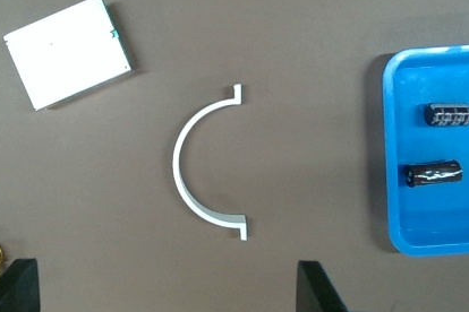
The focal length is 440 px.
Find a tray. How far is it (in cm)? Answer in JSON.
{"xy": [392, 182], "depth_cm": 54.5}
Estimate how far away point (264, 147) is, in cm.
57.8
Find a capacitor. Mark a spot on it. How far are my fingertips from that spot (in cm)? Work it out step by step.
Where the fingertips would meet: at (167, 284), depth ≈ 16.4 cm
Capacitor: at (433, 174), depth ≈ 54.6 cm
Forward = object depth - fingertip depth = 54.6 - 16.4 = 38.2 cm
Right of the fingertips ≈ 30.9 cm
Down from the fingertips ≈ 0.8 cm
Straight-line distance = √(forward² + right² + down²) = √(38.2² + 30.9² + 0.8²) = 49.1 cm
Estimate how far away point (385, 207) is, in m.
0.58
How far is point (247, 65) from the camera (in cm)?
57.0
